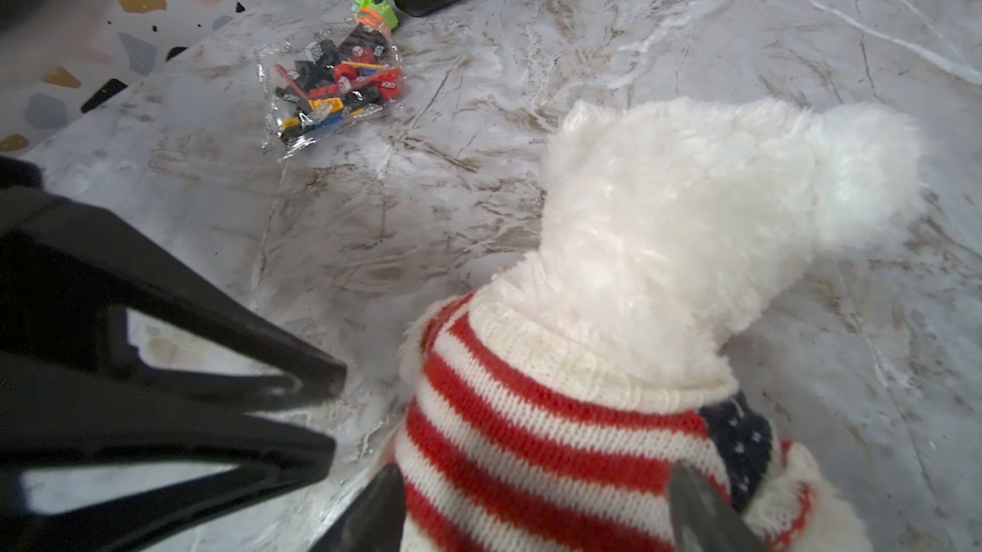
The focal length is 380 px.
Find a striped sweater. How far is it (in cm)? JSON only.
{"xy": [536, 472], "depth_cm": 10.8}
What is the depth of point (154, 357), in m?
0.259
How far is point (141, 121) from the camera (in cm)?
40.0
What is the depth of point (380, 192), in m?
0.298
